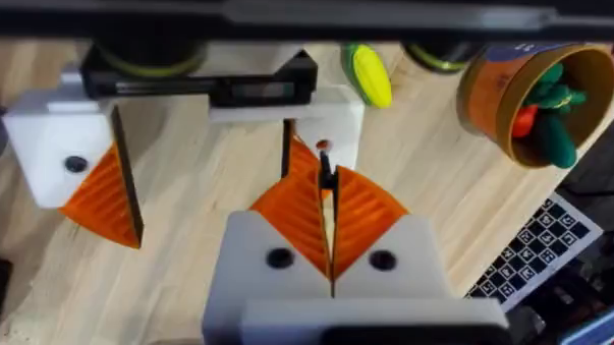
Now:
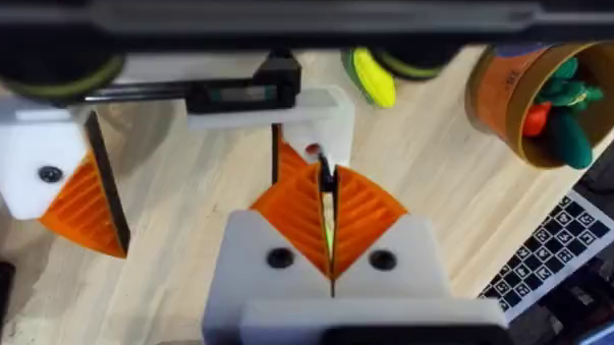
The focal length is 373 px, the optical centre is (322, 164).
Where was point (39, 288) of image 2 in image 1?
[35, 286]
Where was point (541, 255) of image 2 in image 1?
[525, 256]
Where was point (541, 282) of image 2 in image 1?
[525, 282]
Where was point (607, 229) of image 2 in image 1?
[587, 230]
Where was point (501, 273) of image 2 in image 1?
[486, 273]
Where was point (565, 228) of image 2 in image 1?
[548, 229]
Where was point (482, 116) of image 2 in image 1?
[472, 117]
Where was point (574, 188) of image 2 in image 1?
[556, 191]
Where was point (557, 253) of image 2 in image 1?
[540, 254]
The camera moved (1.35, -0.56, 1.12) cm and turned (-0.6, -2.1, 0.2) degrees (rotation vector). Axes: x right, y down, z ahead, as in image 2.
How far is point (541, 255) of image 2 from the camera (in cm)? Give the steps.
In image 1: (525, 256)
Lens distortion: small
Without the rotation = (525, 256) rotated by (0.6, 2.1, -0.2) degrees = (543, 253)
Shift in x = 543 - 541 = 2 px, too small to triangulate
Depth ~ 149.0 cm
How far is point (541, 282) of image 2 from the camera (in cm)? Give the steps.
In image 1: (525, 282)
Lens distortion: small
Without the rotation = (525, 282) rotated by (0.6, 2.1, -0.2) degrees = (543, 279)
Shift in y = 279 - 282 = -3 px, too small to triangulate
Depth ~ 145.0 cm
